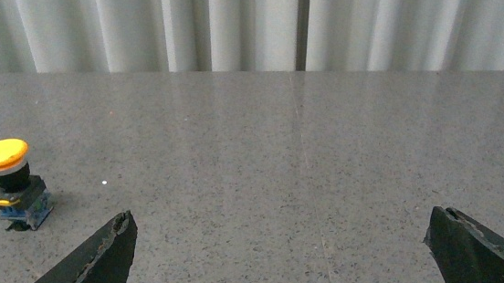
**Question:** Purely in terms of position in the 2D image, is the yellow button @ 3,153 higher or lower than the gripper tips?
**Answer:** Higher.

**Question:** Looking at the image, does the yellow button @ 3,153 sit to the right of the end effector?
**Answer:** No.

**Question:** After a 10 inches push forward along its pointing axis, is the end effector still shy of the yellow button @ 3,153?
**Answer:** No.

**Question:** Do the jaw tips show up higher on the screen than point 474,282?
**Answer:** Yes.

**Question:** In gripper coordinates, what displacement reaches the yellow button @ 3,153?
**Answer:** Left 8.0 inches, down 3.4 inches, forward 6.8 inches.

